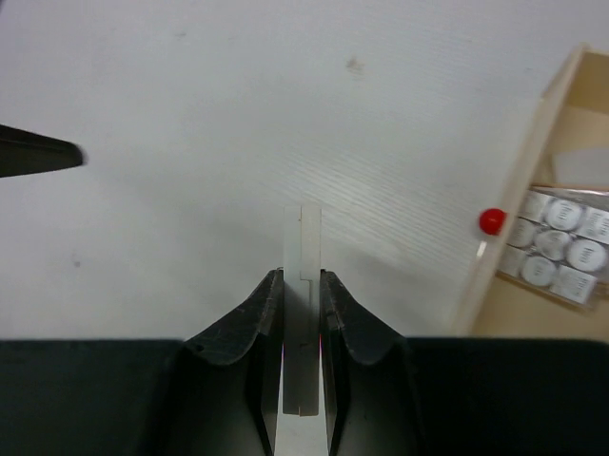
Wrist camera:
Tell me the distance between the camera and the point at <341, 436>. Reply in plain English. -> Relative to the camera, the point at <341, 436> sits at a depth of 6.8 cm.
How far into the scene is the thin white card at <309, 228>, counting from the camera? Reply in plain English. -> The estimated depth of the thin white card at <309, 228> from the camera is 13.7 cm.
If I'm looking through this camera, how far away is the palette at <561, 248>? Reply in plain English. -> The palette at <561, 248> lies at roughly 24.3 cm from the camera.
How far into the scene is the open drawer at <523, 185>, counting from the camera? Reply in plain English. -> The picture puts the open drawer at <523, 185> at a depth of 22.4 cm.
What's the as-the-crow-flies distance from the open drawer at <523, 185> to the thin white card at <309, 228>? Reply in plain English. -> distance from the open drawer at <523, 185> to the thin white card at <309, 228> is roughly 16.0 cm
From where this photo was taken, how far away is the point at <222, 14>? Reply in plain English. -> From the viewpoint of this photo, the point at <222, 14> is 38.3 cm away.
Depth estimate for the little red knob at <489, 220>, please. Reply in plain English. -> From the look of it, the little red knob at <489, 220> is 25.6 cm from the camera.
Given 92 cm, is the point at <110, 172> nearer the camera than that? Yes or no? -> Yes.
